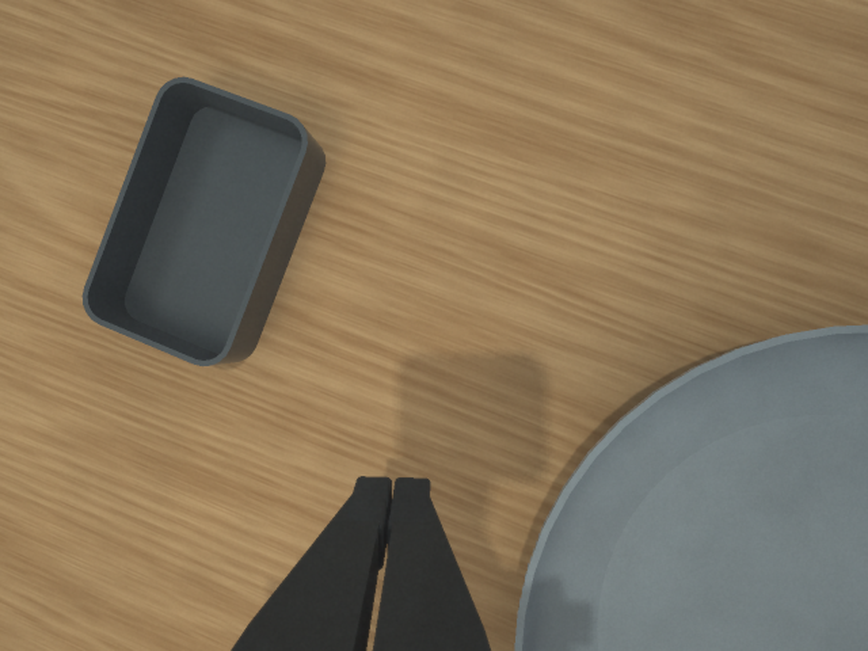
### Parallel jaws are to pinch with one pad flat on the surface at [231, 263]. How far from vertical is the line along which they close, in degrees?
0

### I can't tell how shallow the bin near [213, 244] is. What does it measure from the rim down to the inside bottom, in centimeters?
2.1

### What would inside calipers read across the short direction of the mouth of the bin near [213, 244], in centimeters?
6.0

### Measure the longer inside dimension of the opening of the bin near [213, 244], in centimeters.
9.8

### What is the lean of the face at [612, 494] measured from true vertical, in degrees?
68

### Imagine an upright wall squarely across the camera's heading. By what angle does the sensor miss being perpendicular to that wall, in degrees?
5

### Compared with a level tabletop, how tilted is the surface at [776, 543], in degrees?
0

